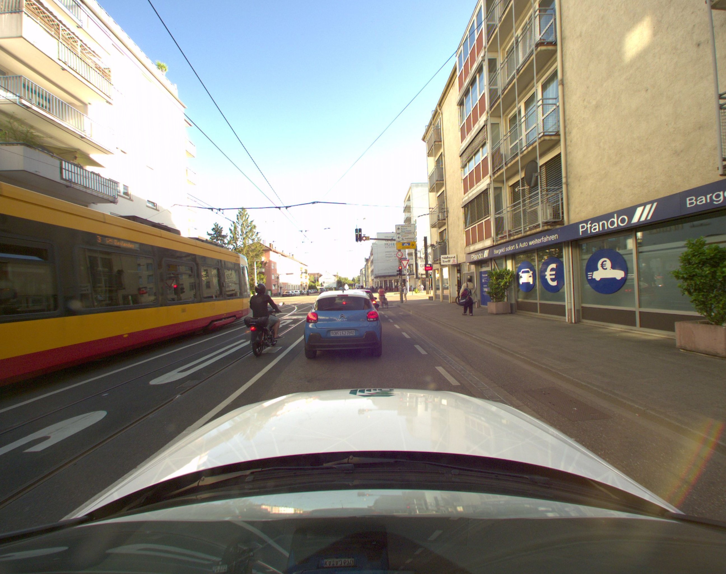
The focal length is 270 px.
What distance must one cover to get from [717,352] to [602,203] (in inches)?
169

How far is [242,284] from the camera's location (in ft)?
41.9

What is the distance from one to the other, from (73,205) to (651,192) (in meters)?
11.8

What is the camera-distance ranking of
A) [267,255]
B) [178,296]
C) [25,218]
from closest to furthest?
[25,218] < [178,296] < [267,255]

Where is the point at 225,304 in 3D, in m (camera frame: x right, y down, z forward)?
(-5.71, 0.77, 10.85)

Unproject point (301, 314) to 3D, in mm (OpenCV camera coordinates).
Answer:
(-3934, 1693, 15980)

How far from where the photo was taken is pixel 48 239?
460 centimetres

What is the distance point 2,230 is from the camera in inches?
158

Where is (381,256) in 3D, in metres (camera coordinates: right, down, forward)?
(3.62, -7.89, 74.11)

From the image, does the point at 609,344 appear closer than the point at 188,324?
Yes

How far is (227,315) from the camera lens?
1110cm

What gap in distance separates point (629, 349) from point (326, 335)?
5768 mm

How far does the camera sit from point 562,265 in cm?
877

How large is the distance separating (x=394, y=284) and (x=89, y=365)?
216 feet

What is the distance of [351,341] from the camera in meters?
5.65

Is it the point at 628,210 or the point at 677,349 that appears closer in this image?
the point at 677,349

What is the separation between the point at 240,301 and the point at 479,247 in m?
11.4

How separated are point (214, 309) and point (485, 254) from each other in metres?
11.7

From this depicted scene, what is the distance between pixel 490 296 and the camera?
11707 mm

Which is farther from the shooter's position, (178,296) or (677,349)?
(178,296)

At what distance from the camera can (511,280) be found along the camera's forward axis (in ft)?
37.5

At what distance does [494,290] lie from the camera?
11366 millimetres

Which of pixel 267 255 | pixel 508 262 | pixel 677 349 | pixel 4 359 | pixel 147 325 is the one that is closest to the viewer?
pixel 4 359
